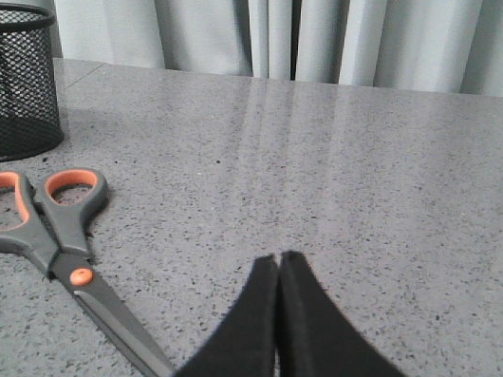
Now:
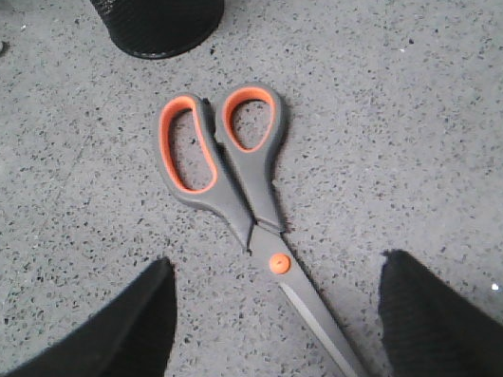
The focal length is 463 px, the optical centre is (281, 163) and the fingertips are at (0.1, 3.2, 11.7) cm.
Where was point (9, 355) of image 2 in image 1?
out of view
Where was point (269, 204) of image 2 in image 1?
[79, 236]
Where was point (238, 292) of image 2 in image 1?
[29, 310]
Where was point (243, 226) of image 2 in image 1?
[47, 251]
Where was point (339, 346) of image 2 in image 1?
[133, 330]
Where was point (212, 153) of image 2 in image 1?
[27, 205]
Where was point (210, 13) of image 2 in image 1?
[47, 140]
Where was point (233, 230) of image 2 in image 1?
[36, 257]
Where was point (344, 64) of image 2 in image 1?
[164, 170]
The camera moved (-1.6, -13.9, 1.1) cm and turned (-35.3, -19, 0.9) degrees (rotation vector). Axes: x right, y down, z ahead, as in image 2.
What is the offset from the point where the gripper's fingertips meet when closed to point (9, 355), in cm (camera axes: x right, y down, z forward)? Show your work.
Match in image 1: out of view, so can't triangulate
Depth ≈ 22.8 cm
Right of the camera ≈ -13.2 cm
Down from the camera ≈ 9.4 cm
Offset = (right, down, depth) − fingertips = (-13.2, 9.4, 22.8) − (0.1, 3.2, 11.7) = (-13.3, 6.2, 11.1) cm
Is that point where the fingertips would close? no
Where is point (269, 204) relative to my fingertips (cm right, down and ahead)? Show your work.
Match in image 1: (79, 236)
Lens distortion: small
Without the rotation = (79, 236) rotated by (35.3, 19, -0.9) degrees = (237, -60)
Shift in y = -60 − 204 = -264 px
Pixels from centre = -60 − 163 = -223 px
Depth = (focal length × move down − pixels from centre × move ahead) / shift = (463 × (-13.9) − (-223) × 1.1) / (-264) = (-6435.7 − (-245.3)) / (-264) = -6190.4 / (-264) = 23.4 cm
Right of the camera = (x − centre x) × depth / focal length = (269 − 281) × 23.4 / 463 = -0.6 cm
Down from the camera = (y − centre y) × depth / focal length = (204 − 163) × 23.4 / 463 = 2.1 cm
Offset = (right, down, depth) − fingertips = (-0.6, 2.1, 23.4) − (0.1, 3.2, 11.7) = (-0.7, -1.1, 11.7) cm
Is that point where the fingertips would close? no
